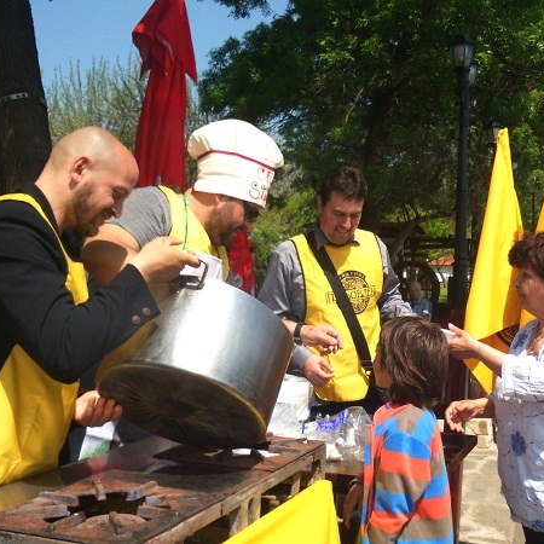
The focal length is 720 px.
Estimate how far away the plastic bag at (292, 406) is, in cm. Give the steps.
Edges: (302, 377), (283, 437)
Actual span ≈ 26.0 cm
Span in the image = √((302 − 283)² + (437 − 377)²) = 63 px
Depth = focal length × actual span ÷ span in the image = 720 × 26.0 ÷ 63 = 297.1 cm
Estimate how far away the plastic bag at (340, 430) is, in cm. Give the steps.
Edges: (301, 433), (367, 433)
Actual span ≈ 25.9 cm
Span in the image = 367 − 301 = 66 px
Depth = focal length × actual span ÷ span in the image = 720 × 25.9 ÷ 66 = 282.5 cm
